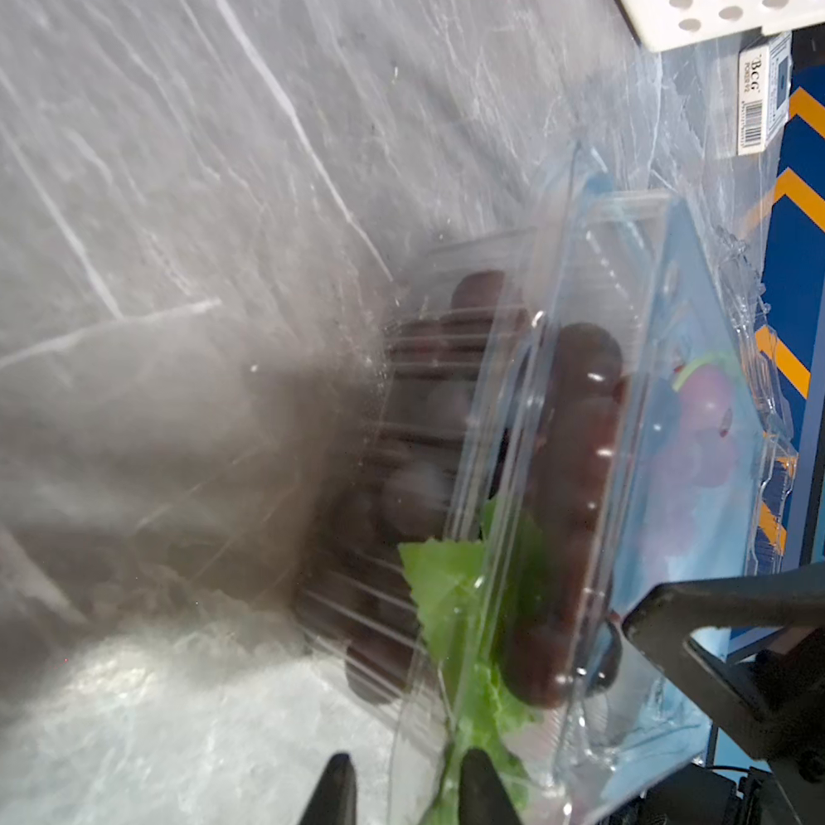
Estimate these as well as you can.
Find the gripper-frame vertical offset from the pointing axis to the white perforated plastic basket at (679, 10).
Up: 140 mm.
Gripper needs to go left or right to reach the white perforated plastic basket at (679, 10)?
Right.
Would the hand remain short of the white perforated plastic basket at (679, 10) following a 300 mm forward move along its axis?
No.
